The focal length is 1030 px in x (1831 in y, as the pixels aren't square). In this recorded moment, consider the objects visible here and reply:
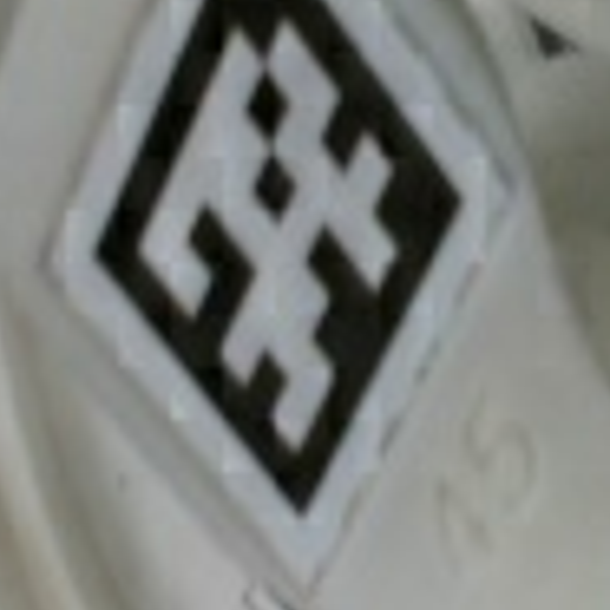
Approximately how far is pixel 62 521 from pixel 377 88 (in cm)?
14.4

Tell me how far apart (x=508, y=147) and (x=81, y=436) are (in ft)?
0.479

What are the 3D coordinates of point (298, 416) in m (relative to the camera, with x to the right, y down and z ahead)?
(0.000, 0.005, 0.081)

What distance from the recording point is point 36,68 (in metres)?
0.076

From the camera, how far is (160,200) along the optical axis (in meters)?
0.078

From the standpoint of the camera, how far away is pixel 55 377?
206 mm

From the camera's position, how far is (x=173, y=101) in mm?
76

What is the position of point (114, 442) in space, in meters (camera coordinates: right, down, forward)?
(-0.037, 0.015, 0.209)

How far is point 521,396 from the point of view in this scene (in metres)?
0.080

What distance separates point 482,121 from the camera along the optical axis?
0.075 metres

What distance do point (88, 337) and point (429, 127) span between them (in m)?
0.027

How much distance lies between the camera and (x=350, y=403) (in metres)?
0.080

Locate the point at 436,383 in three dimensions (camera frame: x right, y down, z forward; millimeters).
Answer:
(10, 3, 80)

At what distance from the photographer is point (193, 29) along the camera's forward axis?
7.5 centimetres

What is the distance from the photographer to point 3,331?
0.195m

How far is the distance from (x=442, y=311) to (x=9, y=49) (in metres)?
0.033

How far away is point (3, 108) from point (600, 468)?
48 mm
